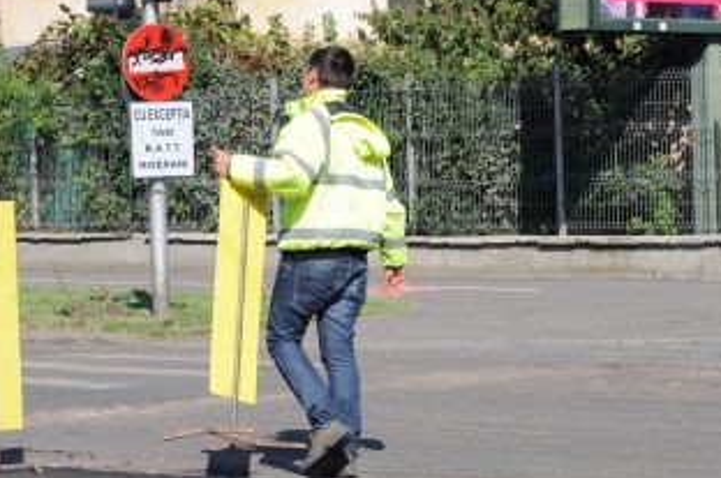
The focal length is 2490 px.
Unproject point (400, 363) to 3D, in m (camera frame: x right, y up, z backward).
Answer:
(0.31, -0.95, -19.01)

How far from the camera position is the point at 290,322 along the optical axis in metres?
11.5

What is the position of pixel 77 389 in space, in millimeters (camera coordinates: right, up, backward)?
(-1905, -1011, -16787)

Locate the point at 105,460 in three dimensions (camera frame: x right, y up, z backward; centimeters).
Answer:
(-128, -111, -1246)

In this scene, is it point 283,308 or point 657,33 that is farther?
point 657,33

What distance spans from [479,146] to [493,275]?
1.55m

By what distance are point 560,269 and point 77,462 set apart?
15.7m

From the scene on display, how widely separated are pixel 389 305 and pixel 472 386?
7.03 metres

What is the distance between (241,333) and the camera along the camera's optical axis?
500 inches

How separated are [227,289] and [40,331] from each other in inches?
369

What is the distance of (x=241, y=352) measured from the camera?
1274 cm

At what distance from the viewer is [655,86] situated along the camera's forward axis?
1053 inches

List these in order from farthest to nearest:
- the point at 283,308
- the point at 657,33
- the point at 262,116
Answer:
the point at 262,116 > the point at 657,33 > the point at 283,308

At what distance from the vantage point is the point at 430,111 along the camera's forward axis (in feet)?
94.4

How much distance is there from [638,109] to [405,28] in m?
5.35

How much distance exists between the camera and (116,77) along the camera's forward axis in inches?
1271

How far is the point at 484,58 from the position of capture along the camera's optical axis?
30.4 m

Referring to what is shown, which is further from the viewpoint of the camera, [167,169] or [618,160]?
[618,160]

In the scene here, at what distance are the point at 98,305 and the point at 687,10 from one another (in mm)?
7021

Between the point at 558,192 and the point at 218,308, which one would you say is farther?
the point at 558,192

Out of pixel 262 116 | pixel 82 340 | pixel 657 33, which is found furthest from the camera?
pixel 262 116

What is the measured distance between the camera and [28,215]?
109ft

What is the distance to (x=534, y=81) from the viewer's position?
1095 inches
